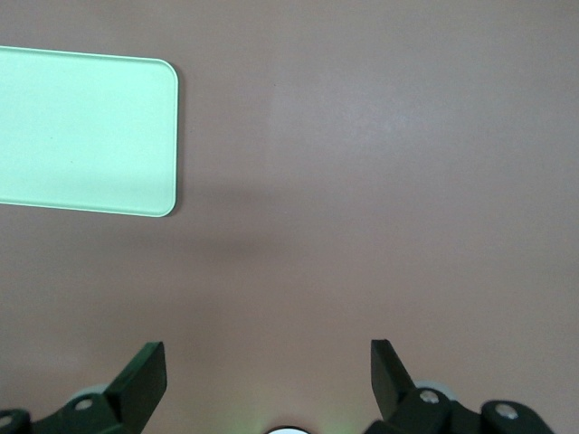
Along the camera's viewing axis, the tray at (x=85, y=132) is 60 cm out.
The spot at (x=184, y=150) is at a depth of 61 cm.
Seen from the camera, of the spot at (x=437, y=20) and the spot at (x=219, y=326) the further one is the spot at (x=219, y=326).
